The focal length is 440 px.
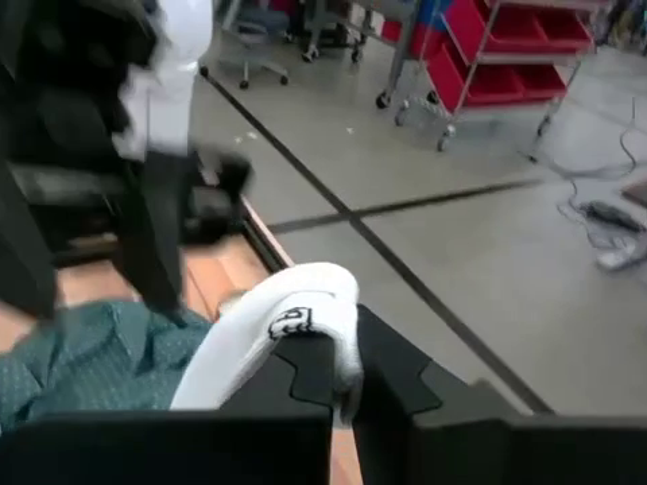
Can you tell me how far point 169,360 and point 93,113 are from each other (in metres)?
0.267

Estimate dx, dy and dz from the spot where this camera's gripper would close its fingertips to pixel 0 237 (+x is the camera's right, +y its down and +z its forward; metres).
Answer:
(-0.095, -0.021, 0.007)

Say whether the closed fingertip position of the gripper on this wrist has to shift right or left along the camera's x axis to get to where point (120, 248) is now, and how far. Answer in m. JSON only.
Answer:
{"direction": "left", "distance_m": 0.091}

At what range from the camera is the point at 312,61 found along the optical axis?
162.00 inches

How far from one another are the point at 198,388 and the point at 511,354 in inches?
66.56

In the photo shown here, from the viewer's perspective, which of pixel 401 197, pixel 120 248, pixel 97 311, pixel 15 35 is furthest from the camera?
pixel 401 197

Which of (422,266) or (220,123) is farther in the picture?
(220,123)

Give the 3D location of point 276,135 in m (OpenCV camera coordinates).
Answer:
(-0.296, -0.671, 2.723)

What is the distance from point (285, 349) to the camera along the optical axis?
0.077 meters

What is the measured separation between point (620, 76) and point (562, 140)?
9.893 feet

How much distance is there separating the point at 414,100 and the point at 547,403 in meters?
2.462

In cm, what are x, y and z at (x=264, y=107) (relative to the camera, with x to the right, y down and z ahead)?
(-41.8, -95.2, 305.0)

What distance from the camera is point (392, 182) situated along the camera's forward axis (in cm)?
250.5

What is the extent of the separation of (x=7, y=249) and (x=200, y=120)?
279.4cm

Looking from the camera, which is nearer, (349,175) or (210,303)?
(210,303)

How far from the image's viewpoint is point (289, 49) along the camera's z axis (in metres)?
4.314

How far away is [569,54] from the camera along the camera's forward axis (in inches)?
123.84

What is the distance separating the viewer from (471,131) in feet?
11.090

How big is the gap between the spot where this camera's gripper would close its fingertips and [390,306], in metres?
1.601

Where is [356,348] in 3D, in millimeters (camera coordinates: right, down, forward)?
(6, 20, 85)

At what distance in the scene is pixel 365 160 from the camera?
2.665 m

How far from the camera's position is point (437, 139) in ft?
10.323

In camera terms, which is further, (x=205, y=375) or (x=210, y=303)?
(x=210, y=303)

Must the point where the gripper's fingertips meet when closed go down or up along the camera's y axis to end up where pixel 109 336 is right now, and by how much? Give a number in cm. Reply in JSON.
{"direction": "down", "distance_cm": 6.6}

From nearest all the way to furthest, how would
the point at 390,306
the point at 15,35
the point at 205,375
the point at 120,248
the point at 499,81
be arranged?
1. the point at 205,375
2. the point at 15,35
3. the point at 120,248
4. the point at 390,306
5. the point at 499,81

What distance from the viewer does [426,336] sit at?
1584 mm

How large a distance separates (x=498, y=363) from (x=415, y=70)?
2.463 m
